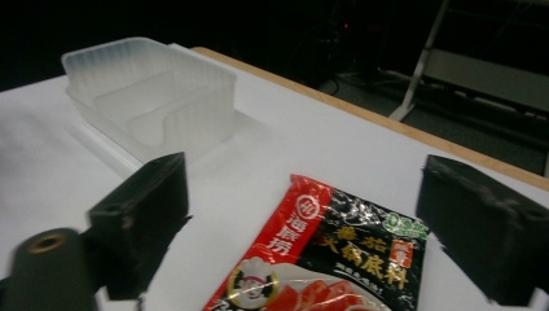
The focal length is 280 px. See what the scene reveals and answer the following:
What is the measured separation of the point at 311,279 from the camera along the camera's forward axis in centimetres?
22.5

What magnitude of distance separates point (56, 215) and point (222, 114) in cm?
21.3

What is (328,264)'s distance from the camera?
23.5cm

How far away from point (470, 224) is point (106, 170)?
383 millimetres

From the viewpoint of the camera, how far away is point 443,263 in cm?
27.2

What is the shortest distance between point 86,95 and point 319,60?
1.54 metres

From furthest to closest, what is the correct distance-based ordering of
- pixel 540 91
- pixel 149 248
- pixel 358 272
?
pixel 540 91
pixel 358 272
pixel 149 248

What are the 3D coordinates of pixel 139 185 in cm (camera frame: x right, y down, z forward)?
(-3.4, 0.8, 7.1)

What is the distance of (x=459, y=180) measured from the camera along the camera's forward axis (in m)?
0.07

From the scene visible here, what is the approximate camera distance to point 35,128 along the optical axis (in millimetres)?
409

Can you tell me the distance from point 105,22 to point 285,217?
0.93 meters

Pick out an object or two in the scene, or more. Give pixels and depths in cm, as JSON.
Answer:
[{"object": "packet", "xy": [324, 259], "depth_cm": 23.9}, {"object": "container", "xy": [152, 97], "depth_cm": 42.4}]

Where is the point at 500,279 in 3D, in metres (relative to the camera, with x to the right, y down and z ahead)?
(0.052, 0.028, 0.064)

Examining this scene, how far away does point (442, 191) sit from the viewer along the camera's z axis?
0.08 m

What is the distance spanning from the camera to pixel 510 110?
1.80 metres

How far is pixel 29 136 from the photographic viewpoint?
395mm

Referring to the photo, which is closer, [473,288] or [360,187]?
[473,288]

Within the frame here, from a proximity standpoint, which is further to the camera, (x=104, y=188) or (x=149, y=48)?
(x=149, y=48)
